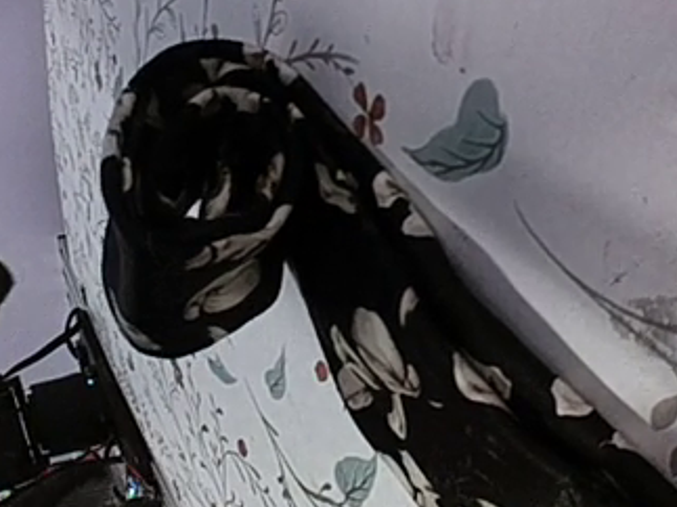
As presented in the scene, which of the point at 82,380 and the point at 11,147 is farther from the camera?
the point at 11,147

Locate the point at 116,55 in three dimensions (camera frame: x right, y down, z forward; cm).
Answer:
(-10.6, -9.2, 31.9)

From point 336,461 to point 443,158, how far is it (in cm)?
10.4

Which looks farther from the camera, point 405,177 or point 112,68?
point 112,68

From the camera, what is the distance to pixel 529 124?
0.100m

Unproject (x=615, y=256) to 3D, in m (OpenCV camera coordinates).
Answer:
(0.037, 0.001, 0.091)

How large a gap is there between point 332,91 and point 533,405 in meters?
0.078

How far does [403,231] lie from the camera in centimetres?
12.7

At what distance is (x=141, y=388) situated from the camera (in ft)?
1.459

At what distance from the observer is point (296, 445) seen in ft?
0.709

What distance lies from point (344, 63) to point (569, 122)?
0.198 feet

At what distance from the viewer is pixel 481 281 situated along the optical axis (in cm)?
11.8

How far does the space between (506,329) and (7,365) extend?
77.7 cm

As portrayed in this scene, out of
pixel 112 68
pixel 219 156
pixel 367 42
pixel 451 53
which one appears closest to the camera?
pixel 451 53

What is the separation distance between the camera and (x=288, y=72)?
159 millimetres

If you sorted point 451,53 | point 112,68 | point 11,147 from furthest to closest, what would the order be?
point 11,147
point 112,68
point 451,53

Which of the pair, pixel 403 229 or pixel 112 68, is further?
pixel 112 68

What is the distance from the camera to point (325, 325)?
150mm

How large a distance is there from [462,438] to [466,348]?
0.053 feet

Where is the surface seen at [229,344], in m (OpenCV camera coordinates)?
(-0.038, 0.033, 0.252)

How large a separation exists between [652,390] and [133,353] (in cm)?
40.1

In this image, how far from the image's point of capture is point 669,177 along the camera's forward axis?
80 millimetres

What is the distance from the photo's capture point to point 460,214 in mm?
119
